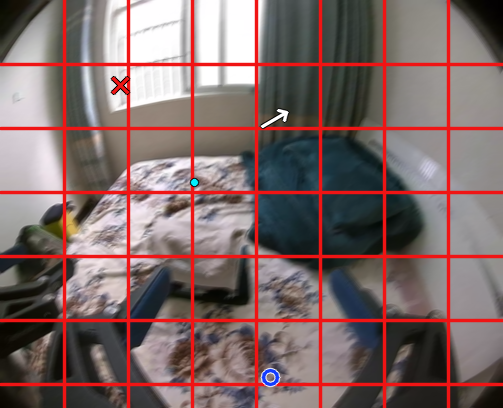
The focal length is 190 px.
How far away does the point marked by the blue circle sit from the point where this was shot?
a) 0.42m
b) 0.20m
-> a
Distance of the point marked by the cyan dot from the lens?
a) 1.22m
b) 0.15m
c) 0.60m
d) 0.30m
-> a
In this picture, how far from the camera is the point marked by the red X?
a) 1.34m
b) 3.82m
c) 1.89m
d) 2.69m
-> a
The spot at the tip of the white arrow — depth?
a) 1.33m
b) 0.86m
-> a
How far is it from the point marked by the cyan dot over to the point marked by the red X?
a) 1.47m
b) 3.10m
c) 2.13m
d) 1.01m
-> a
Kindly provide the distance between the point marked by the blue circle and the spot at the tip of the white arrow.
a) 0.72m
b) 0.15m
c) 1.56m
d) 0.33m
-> c
